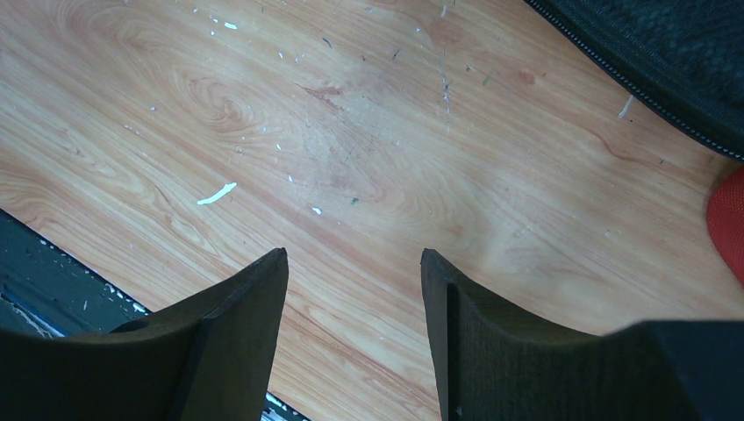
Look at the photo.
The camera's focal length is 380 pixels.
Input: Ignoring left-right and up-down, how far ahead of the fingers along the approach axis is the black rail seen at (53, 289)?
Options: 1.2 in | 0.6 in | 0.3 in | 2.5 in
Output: 2.5 in
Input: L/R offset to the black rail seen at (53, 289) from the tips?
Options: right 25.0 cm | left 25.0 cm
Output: left 25.0 cm
